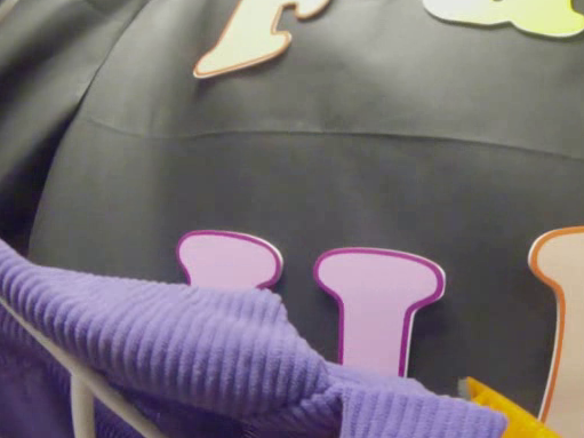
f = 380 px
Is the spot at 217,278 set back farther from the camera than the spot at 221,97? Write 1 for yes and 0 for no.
0
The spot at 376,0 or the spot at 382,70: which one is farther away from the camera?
That would be the spot at 376,0.
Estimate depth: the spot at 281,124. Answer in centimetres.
About 42.8 centimetres from the camera.
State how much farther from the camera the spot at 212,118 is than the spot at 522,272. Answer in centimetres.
By about 20.1 centimetres.
